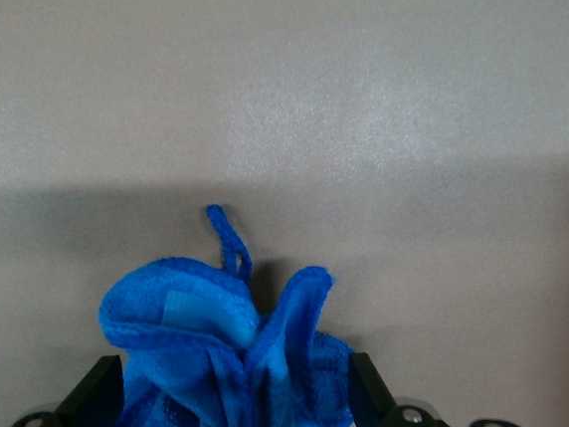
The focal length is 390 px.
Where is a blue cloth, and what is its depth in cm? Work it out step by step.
Pixel: (226, 381)
Edge pixels: (103, 331), (315, 331)
Apparent size = 315 - 103 = 212 px
Real size: about 7.3 cm
Distance = focal length * real size / apparent size = 390 * 7.3 / 212 = 13.4 cm
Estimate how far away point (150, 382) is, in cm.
13.8
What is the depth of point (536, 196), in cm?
16.4
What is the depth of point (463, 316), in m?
0.169
